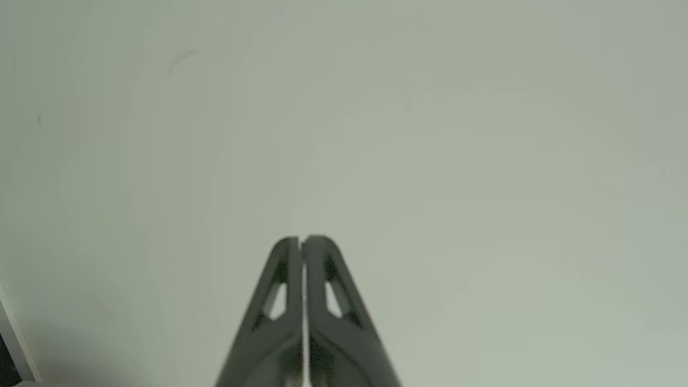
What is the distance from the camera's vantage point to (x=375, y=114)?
575 mm

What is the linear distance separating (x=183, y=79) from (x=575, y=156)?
1.496ft

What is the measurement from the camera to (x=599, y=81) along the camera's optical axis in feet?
1.874

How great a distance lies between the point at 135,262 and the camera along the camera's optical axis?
662 millimetres

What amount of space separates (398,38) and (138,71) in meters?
0.279

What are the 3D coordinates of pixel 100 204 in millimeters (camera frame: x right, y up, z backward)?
(-308, -14, -613)

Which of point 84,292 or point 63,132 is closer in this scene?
point 63,132

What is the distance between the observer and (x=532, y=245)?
68.1 cm

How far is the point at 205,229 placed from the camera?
640 mm

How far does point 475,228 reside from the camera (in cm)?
66.3

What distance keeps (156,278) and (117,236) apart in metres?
0.083

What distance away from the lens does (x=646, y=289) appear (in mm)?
728

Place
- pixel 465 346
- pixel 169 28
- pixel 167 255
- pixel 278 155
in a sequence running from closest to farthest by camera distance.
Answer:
pixel 169 28
pixel 278 155
pixel 167 255
pixel 465 346

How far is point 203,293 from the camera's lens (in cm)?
69.5

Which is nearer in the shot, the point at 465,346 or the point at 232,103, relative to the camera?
the point at 232,103

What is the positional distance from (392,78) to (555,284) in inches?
14.93

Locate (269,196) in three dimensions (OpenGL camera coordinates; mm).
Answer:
(-92, -4, -620)

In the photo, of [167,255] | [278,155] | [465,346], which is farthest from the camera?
[465,346]

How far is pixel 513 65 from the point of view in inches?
21.92

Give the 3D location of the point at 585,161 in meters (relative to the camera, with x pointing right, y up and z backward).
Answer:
(0.281, 0.036, -0.621)

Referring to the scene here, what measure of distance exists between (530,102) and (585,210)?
173 mm

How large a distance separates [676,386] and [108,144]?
36.47 inches

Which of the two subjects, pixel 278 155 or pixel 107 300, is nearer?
pixel 278 155
